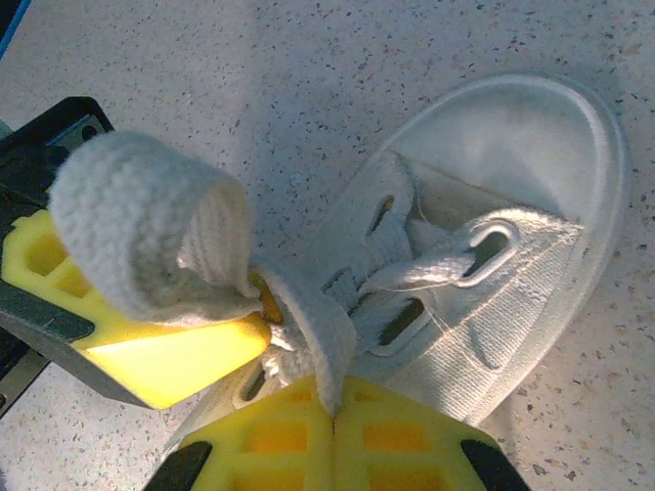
what depth is the spot at pixel column 297, row 198 at
Give it in centimeters. Around 21.8 cm.
Find which of the spot at pixel column 123, row 34 and the shoe at column 512, row 195 lies farther from the camera. The spot at pixel column 123, row 34.
Camera distance of the spot at pixel column 134, row 353? Give it in centimeters. Around 8.5 cm.
How much distance separates the camera from the spot at pixel column 597, row 359? Give it in centimeters. Around 14.2 cm.
For this image, determine the depth of the spot at pixel column 474, row 305. Give it in centimeters. Around 11.6 cm.
the depth at the spot at pixel column 406, row 299? Give it in centimeters. Around 12.0 cm.
Range to the spot at pixel column 417, row 386? Give it in centimeters. Around 11.3 cm.
In the actual world, the spot at pixel column 597, row 359 is how far from the shoe at column 512, row 195? Give it in centimeters. Around 7.3 cm.
